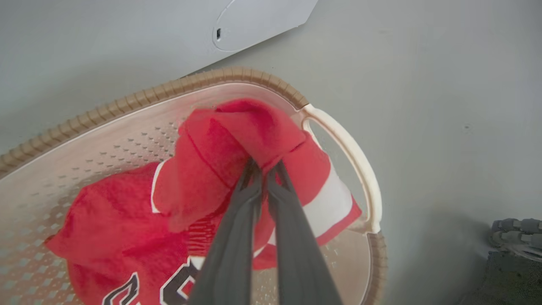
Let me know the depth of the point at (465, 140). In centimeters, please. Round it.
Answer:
Looks like 40 cm.
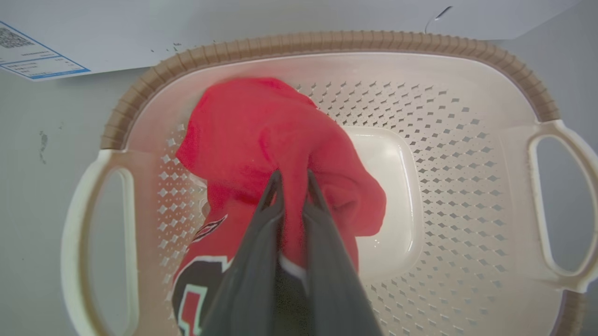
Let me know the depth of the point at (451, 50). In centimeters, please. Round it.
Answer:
Looks like 16 cm.
